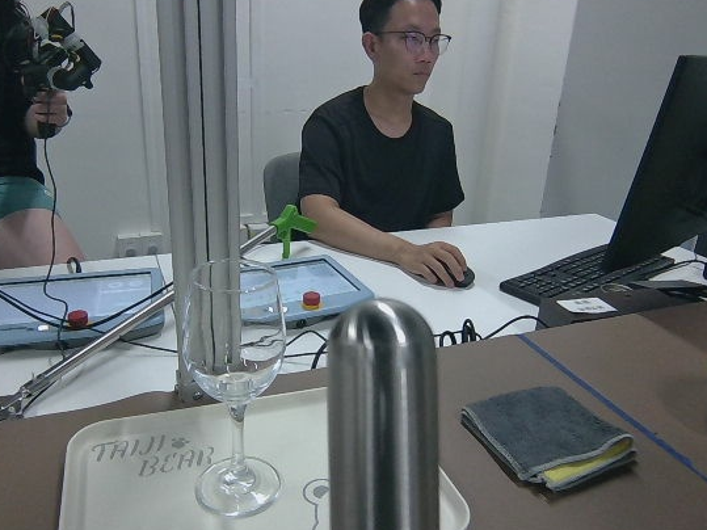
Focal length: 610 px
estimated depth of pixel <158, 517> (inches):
19
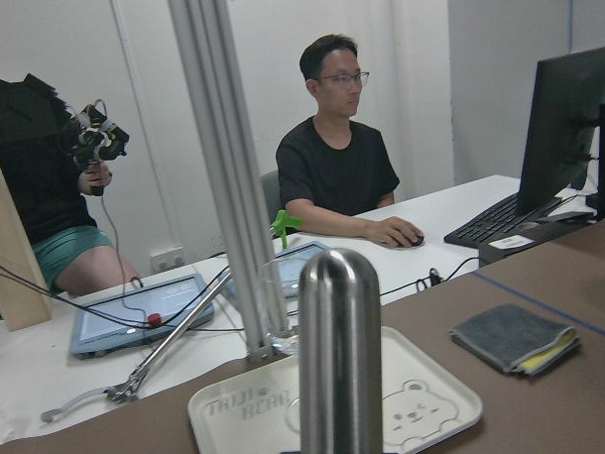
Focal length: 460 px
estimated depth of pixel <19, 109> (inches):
41
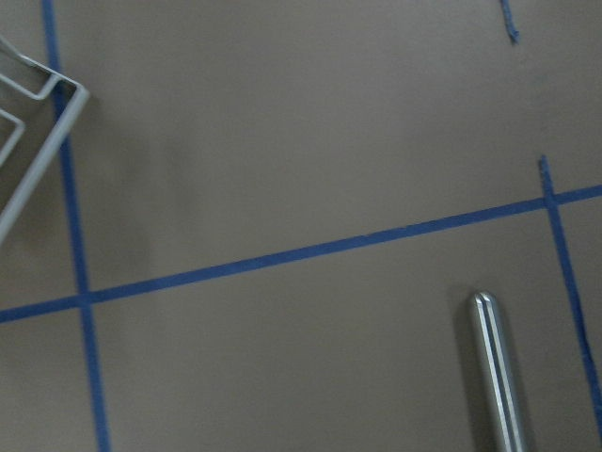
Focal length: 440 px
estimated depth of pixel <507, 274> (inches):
15
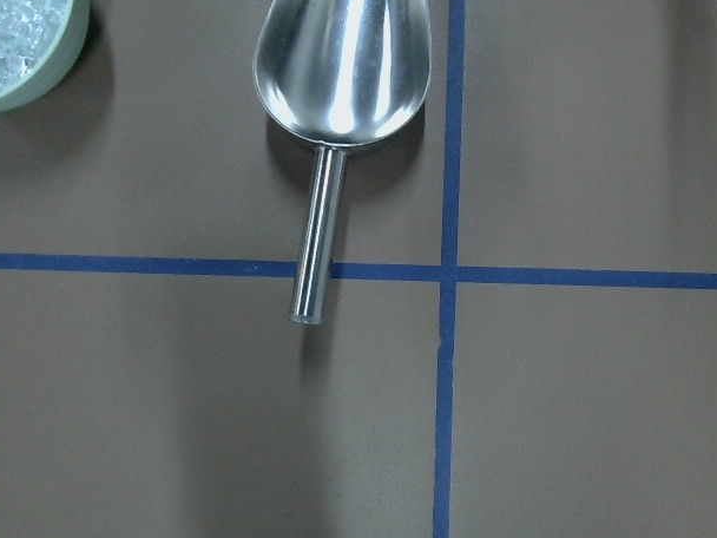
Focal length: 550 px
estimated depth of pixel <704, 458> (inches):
13
